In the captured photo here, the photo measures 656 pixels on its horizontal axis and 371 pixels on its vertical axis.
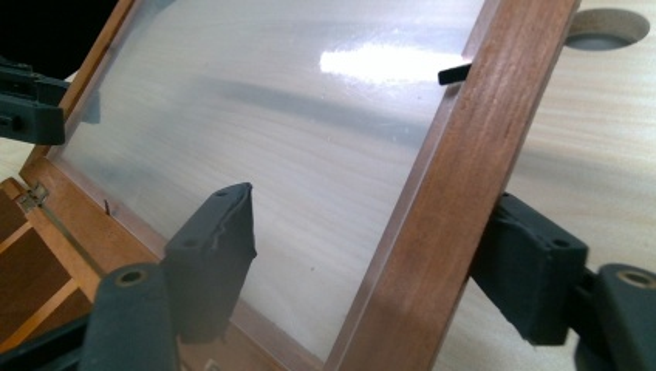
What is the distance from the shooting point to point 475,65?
0.087 m

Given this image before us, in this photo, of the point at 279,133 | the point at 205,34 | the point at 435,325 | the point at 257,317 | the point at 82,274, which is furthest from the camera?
the point at 205,34

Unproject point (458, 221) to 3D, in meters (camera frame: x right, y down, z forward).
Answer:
(0.031, 0.008, 0.079)

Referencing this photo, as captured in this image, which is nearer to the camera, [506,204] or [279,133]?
[506,204]

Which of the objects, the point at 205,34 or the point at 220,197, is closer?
the point at 220,197

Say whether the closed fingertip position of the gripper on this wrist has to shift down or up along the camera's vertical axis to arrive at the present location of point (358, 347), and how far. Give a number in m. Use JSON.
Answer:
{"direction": "down", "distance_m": 0.030}

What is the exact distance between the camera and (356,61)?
10.69 inches

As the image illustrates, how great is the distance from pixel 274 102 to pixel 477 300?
201 mm

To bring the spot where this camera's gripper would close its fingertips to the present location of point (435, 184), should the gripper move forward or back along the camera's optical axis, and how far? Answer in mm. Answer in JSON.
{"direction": "back", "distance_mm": 29}

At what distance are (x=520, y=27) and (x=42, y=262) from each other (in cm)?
23.3

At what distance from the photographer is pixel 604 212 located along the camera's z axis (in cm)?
14.3

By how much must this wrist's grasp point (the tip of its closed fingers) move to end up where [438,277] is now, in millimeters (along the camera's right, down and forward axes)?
(17, 13, -34)

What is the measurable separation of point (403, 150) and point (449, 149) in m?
0.115

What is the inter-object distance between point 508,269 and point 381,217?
0.323 ft

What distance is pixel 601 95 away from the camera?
0.599 feet

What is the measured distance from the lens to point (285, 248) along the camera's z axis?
0.178 metres

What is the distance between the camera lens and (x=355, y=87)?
25.0cm

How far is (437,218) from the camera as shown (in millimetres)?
81

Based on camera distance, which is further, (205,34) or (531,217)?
(205,34)

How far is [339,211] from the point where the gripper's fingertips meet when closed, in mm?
72

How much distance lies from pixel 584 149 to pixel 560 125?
0.019 metres

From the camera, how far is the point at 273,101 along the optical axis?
0.270 meters

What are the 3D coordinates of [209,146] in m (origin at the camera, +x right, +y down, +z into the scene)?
(-0.089, -0.031, 0.256)

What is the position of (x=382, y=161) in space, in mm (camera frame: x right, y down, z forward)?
(33, -15, 197)

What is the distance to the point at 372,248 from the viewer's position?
0.164m

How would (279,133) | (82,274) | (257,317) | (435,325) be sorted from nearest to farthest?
(435,325) → (82,274) → (257,317) → (279,133)

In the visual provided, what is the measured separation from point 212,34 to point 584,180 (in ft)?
1.274
